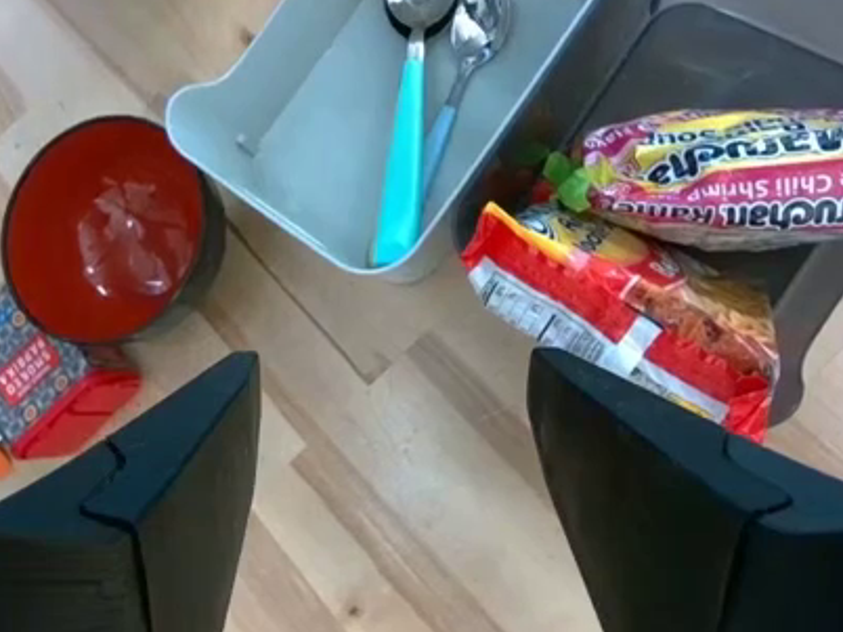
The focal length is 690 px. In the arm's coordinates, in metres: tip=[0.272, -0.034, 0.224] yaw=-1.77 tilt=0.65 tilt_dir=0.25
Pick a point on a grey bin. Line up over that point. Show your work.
Grey bin: at (732, 24)
Where the gripper would land: (520, 411)
Offset right in the image: about 0.112 m
Offset up in the image: about 0.184 m
Image right, in the arm's axes = (cos(yaw), sin(yaw)) = (cos(-1.77), sin(-1.77)) = (-0.198, -0.980)
Image up, in the arm's axes = (-sin(yaw), cos(yaw)) = (0.980, -0.198)
Move = offset right * image right + offset up * image up = 0.112 * (-0.198, -0.980) + 0.184 * (0.980, -0.198) = (0.158, -0.146) m
New position = tip + move = (0.272, -0.034) + (0.158, -0.146) = (0.430, -0.180) m
Length of the move = sqrt(0.158^2 + (-0.146)^2) = 0.215 m
Lined up before the move (within 0.02 m)? 0.215 >= 0.02, so no
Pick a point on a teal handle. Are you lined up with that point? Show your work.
Teal handle: at (401, 194)
Where the gripper would land: (520, 411)
Offset right in the image: about -0.045 m
Offset up in the image: about 0.099 m
Image right, in the arm's axes = (cos(yaw), sin(yaw)) = (cos(-1.77), sin(-1.77)) = (-0.198, -0.980)
Image up, in the arm's axes = (-sin(yaw), cos(yaw)) = (0.980, -0.198)
Move = offset right * image right + offset up * image up = -0.045 * (-0.198, -0.980) + 0.099 * (0.980, -0.198) = (0.106, 0.024) m
New position = tip + move = (0.272, -0.034) + (0.106, 0.024) = (0.378, -0.010) m
Length of the move = sqrt(0.106^2 + 0.024^2) = 0.109 m
Lined up (within 0.02 m)? 0.109 >= 0.02, so no
